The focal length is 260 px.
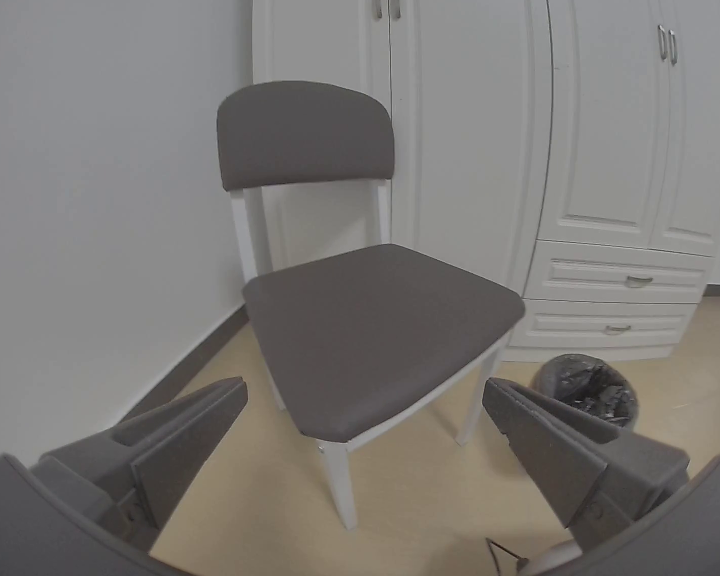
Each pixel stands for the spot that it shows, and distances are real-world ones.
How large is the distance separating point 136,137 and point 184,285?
1.481 ft

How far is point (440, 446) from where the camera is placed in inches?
23.68

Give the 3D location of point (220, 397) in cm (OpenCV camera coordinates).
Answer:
(-4.7, 3.8, 8.0)

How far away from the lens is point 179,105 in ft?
1.812

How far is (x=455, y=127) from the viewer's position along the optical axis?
20.87 inches

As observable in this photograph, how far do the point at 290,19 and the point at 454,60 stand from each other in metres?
0.456

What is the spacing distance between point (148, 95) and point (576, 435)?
902 mm

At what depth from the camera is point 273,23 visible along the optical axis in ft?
1.573

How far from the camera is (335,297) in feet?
1.365

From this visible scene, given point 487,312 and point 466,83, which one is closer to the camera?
point 487,312

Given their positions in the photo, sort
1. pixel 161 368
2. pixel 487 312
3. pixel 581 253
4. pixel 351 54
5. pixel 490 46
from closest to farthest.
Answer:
pixel 487 312
pixel 490 46
pixel 351 54
pixel 581 253
pixel 161 368

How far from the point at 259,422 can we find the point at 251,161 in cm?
65.5

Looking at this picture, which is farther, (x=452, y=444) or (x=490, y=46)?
(x=452, y=444)

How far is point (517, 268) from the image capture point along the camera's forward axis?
661 mm

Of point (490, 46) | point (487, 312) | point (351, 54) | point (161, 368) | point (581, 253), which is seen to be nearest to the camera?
point (487, 312)

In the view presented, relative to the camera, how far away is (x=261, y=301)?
406 mm

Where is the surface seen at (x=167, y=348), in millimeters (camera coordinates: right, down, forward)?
(-577, 198, 681)

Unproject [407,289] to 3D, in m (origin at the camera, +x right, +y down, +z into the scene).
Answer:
(0.078, 0.004, 0.429)

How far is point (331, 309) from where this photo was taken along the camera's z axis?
38.3 centimetres

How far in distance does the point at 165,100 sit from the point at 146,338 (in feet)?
2.181

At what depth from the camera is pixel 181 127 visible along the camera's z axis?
0.588 m

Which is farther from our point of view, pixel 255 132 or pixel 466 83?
pixel 466 83

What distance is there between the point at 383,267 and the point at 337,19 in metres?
0.638
